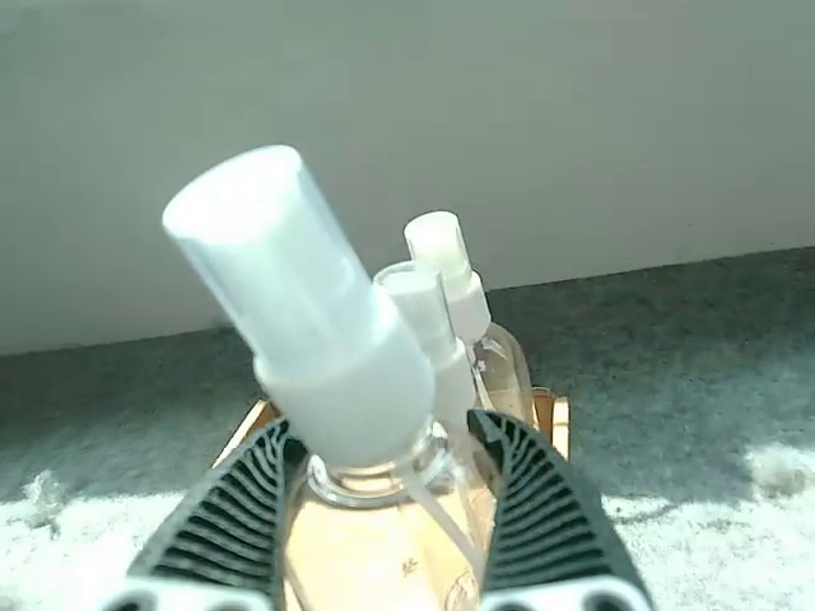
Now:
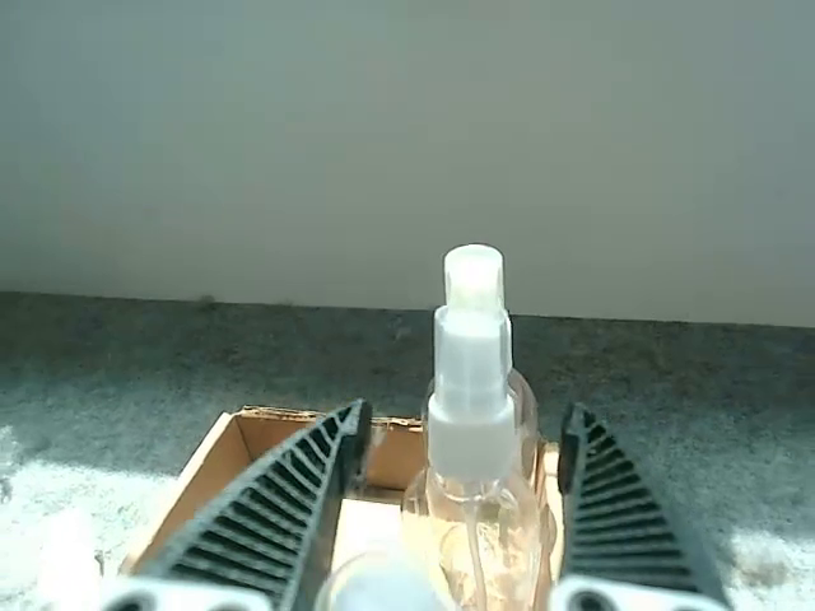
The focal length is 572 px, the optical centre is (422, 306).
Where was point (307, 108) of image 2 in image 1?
[276, 124]
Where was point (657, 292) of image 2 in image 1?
[646, 239]
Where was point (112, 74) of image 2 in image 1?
[91, 127]
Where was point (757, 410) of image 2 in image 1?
[759, 334]
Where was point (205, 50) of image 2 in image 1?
[171, 87]
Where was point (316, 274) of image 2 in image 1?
hidden
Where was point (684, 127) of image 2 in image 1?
[637, 73]
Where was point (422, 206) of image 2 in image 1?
[402, 198]
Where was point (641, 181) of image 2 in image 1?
[606, 133]
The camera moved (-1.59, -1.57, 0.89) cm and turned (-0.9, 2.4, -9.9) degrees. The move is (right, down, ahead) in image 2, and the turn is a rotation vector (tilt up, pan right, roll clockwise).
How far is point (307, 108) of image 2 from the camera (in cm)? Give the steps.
In image 1: (276, 124)
Lens distortion: small
With the camera's turn undone = (276, 124) rotated by (0.9, -2.4, 9.9) degrees = (284, 87)
Disparity in x = 284 − 307 = -23 px
Pixels from centre = 284 − 422 = -138 px
Depth = (focal length × move right − pixels from centre × move ahead) ÷ disparity = (572 × (-1.59) − (-138) × 0.89) ÷ (-23) = (-909.48 − (-122.82)) ÷ (-23) = -786.66 ÷ (-23) = 34.2 cm
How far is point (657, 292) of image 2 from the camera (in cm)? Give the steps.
In image 1: (646, 239)
Lens distortion: small
With the camera's turn undone = (646, 239) rotated by (0.9, -2.4, 9.9) degrees = (628, 268)
Disparity in x = 628 − 657 = -29 px
Pixels from centre = 628 − 422 = 206 px
Depth = (focal length × move right − pixels from centre × move ahead) ÷ disparity = (572 × (-1.59) − 206 × 0.89) ÷ (-29) = (-909.48 − 183.34) ÷ (-29) = -1092.82 ÷ (-29) = 37.7 cm
